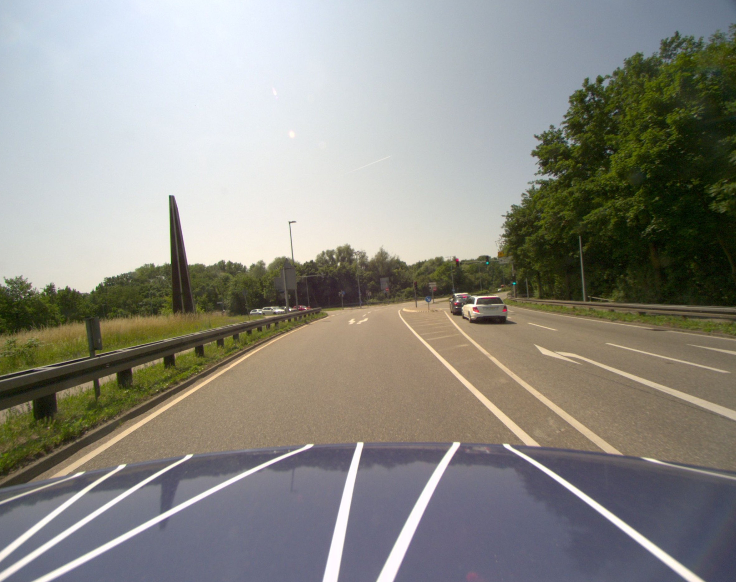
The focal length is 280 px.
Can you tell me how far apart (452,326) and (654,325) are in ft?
24.4

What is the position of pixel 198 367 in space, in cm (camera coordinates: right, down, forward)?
(-417, 186, 678)

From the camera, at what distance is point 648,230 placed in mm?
13503

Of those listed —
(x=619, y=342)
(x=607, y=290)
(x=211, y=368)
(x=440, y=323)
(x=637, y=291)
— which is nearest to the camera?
(x=211, y=368)

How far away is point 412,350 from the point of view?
875cm

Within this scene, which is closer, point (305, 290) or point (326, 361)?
point (326, 361)

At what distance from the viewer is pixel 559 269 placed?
27.8m

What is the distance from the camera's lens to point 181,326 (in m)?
17.8

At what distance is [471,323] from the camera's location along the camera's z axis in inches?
588

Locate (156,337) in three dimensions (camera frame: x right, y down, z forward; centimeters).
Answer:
(-1143, 251, 1489)

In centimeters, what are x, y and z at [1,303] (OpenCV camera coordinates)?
(-6728, 237, 5015)

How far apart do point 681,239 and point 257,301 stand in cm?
7591

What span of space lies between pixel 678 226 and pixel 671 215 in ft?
1.64

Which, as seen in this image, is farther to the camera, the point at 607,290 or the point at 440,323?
the point at 607,290

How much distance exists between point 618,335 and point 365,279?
67584mm

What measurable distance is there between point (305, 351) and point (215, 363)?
9.43ft

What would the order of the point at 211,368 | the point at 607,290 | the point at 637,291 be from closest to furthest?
1. the point at 211,368
2. the point at 637,291
3. the point at 607,290

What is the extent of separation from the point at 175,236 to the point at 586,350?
1197 inches

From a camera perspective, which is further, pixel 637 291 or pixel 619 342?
pixel 637 291

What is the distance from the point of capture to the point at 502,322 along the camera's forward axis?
48.0ft

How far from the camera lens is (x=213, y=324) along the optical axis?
20771 millimetres

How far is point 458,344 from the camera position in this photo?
942 centimetres

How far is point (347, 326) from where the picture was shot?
1708 cm
